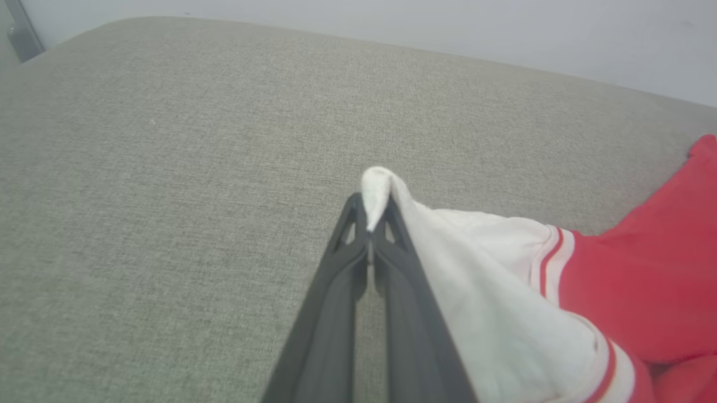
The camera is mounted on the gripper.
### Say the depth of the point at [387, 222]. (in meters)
0.090 m.

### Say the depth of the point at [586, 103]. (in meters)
0.321 m.

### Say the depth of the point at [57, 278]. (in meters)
0.159 m.

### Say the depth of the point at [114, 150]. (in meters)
0.215 m.

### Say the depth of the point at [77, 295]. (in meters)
0.156 m.

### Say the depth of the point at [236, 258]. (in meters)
0.173 m.

